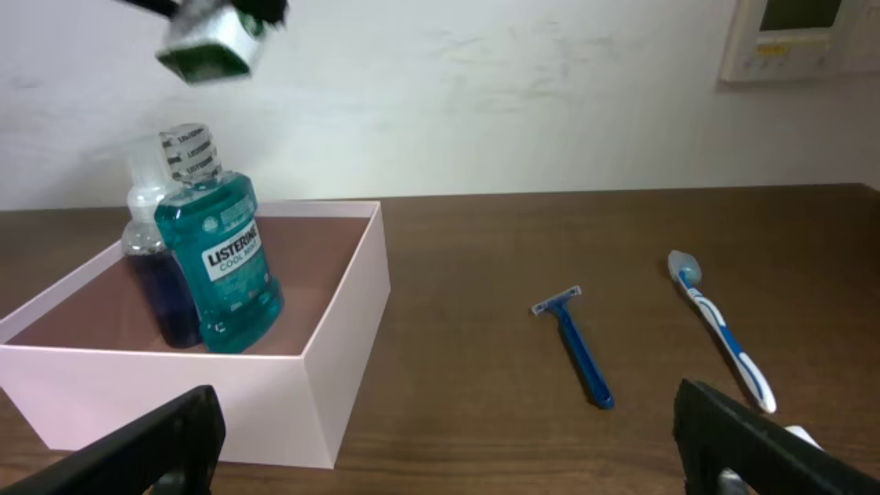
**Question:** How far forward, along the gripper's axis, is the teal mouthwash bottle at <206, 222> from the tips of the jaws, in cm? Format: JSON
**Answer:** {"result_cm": 20.8}

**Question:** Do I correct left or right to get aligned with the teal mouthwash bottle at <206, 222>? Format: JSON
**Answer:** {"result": "left"}

